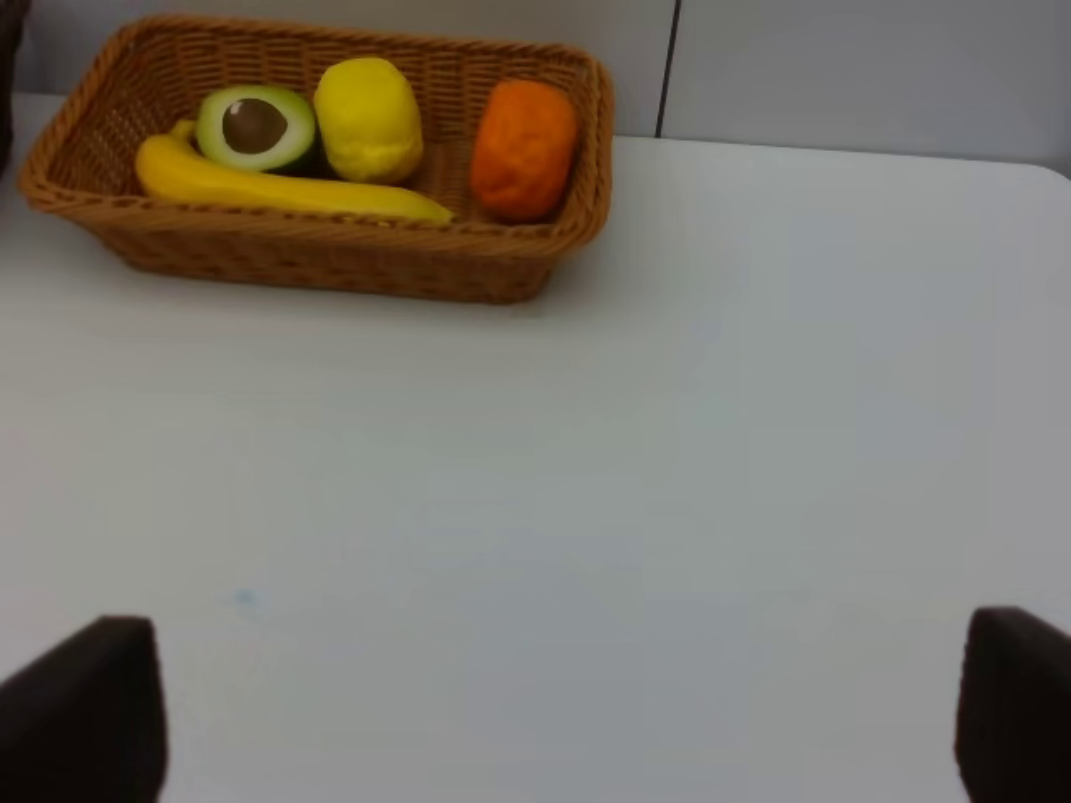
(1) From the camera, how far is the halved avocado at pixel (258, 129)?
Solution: about 0.559 m
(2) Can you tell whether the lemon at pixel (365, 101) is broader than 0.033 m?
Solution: yes
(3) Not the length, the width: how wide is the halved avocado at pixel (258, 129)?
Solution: about 0.068 m
